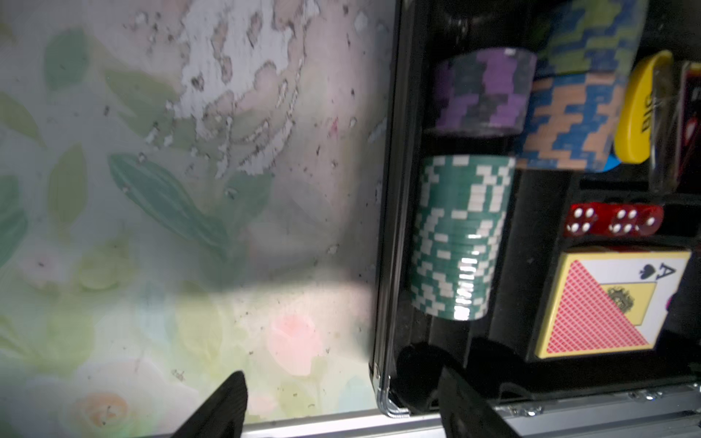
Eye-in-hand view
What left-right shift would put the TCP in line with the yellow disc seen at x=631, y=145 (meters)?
Should be 0.14 meters to the right.

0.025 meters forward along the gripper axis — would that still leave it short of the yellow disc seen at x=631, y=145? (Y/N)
Y

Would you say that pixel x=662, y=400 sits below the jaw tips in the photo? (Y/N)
Y.

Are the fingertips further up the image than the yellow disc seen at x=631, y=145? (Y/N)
N.

